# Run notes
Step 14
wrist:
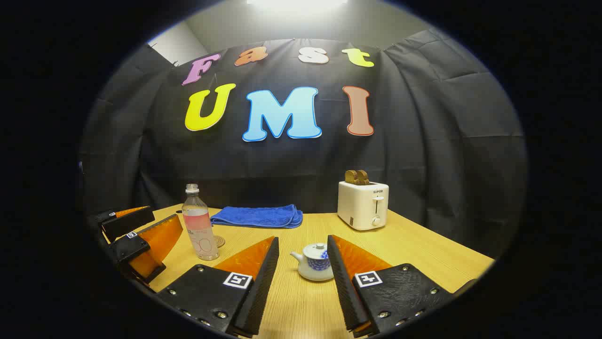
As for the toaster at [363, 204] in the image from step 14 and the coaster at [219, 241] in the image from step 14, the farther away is the toaster.
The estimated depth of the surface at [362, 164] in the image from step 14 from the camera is 0.656 metres.
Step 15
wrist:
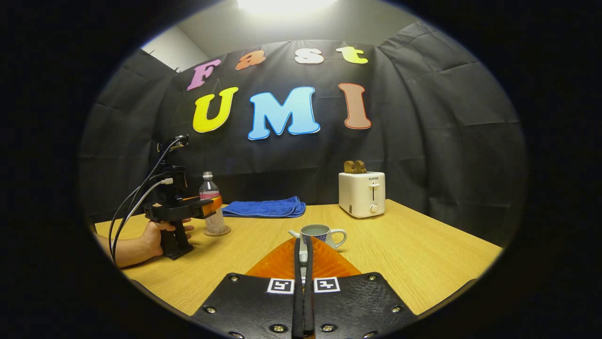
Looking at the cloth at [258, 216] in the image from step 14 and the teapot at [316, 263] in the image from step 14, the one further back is the cloth.
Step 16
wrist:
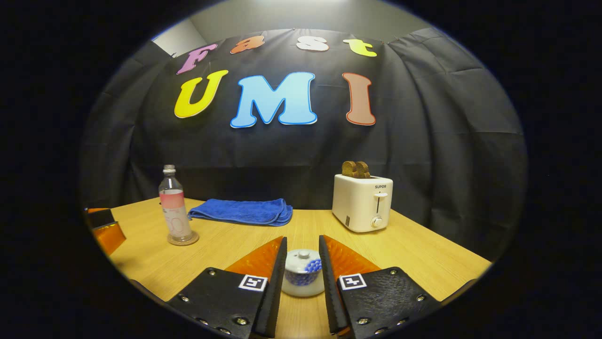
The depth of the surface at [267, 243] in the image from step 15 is 0.331 metres.
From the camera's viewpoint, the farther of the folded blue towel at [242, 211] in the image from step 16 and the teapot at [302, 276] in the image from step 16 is the folded blue towel.
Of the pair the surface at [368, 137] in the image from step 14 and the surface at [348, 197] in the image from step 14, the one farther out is the surface at [368, 137] in the image from step 14.
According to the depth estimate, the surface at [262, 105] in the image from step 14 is 0.627 metres from the camera.
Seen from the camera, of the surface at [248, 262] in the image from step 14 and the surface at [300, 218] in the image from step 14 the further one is the surface at [300, 218] in the image from step 14.
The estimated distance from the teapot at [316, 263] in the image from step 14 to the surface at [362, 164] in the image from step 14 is 0.560 metres.
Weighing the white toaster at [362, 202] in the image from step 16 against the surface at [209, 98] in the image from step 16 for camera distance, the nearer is the white toaster at [362, 202] in the image from step 16.
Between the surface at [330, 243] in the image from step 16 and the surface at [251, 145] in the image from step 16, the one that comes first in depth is the surface at [330, 243] in the image from step 16.
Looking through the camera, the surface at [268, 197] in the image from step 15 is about 0.697 metres away.
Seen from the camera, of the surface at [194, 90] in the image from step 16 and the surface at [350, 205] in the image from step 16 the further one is the surface at [194, 90] in the image from step 16.
